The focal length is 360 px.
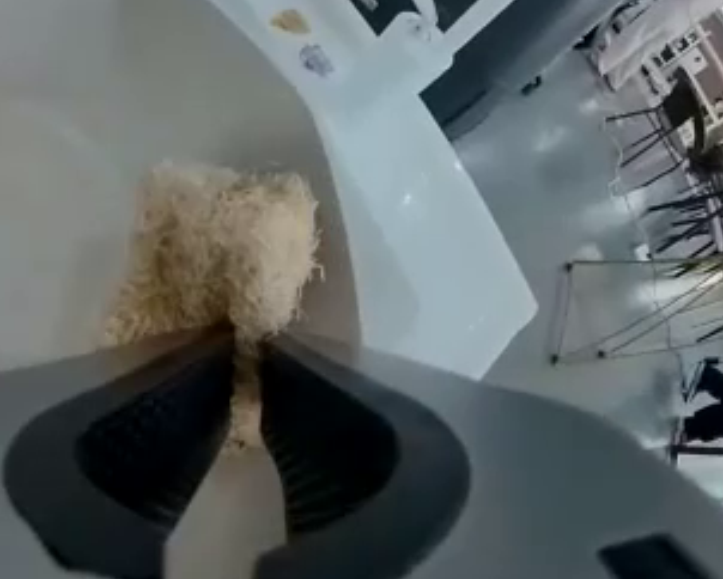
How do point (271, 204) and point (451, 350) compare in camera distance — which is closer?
point (271, 204)

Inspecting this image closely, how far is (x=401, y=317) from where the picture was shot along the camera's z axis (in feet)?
0.993

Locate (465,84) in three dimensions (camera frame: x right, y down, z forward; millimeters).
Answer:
(201, -337, 573)

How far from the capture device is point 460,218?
13.96 inches

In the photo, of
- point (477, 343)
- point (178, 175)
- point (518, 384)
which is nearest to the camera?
point (178, 175)

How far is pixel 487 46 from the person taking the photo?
1.637ft

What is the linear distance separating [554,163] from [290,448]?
2.045m

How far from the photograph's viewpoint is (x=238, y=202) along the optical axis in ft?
0.356

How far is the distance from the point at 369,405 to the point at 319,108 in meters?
0.273

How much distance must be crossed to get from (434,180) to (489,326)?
14.5 cm

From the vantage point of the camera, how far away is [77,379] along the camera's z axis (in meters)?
0.067

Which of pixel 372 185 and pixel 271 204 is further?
pixel 372 185

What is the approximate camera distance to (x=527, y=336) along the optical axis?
1340mm

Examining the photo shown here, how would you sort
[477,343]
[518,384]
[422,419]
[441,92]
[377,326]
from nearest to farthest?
[422,419] → [377,326] → [477,343] → [441,92] → [518,384]

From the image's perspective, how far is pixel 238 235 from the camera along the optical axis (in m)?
0.108

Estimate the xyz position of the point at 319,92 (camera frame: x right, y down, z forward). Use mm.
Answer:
(-31, -173, 288)

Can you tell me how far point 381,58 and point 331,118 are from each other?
0.070 meters

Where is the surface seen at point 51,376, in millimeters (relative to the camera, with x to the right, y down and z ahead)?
(-65, 25, 65)

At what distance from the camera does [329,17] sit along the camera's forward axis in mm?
307

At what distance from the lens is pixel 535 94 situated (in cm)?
184.8

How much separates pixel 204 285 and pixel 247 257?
1.8 centimetres

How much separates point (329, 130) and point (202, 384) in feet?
0.826

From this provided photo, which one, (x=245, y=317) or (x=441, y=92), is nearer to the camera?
(x=245, y=317)
